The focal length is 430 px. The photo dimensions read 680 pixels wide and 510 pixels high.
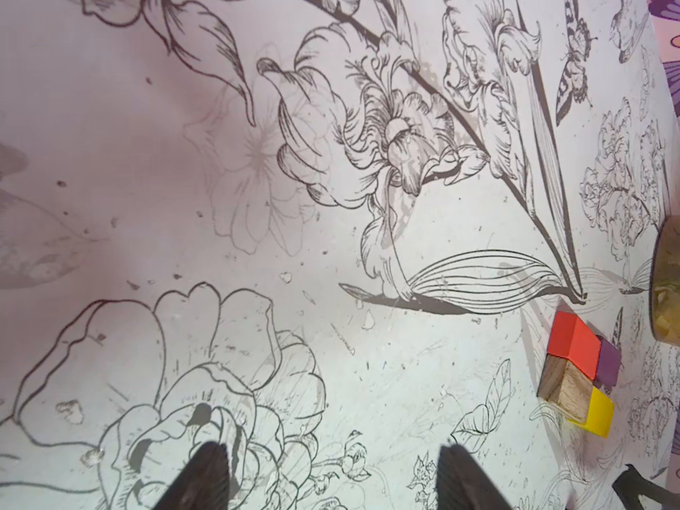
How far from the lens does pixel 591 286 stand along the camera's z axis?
36.7 centimetres

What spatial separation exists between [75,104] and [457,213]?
0.172 meters

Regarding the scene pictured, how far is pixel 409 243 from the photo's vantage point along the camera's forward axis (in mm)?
198

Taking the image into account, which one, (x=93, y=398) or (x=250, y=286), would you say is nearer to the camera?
(x=93, y=398)

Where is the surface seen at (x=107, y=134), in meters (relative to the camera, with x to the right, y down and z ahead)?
(-0.061, -0.029, 0.110)

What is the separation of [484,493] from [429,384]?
0.144 m

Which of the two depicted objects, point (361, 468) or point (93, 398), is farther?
point (361, 468)

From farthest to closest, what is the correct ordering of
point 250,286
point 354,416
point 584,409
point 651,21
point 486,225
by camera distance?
point 651,21 → point 584,409 → point 486,225 → point 354,416 → point 250,286

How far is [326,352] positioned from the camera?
17.0 cm

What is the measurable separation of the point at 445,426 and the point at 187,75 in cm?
20.0

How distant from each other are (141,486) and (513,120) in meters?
0.244

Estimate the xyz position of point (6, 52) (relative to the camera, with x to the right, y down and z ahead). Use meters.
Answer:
(-0.076, -0.043, 0.094)

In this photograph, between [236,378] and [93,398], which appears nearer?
[93,398]

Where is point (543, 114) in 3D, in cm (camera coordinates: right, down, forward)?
(13.2, -8.6, 27.7)

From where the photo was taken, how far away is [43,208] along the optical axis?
103mm

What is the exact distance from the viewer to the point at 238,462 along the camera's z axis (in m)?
0.149

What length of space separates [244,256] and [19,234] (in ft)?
0.196

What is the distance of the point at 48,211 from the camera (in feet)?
0.340

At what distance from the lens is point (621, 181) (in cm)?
39.6

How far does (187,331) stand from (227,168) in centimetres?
4.8

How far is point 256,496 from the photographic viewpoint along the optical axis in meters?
0.156

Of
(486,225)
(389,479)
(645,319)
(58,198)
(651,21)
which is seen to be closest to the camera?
(58,198)

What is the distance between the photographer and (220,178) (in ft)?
0.434
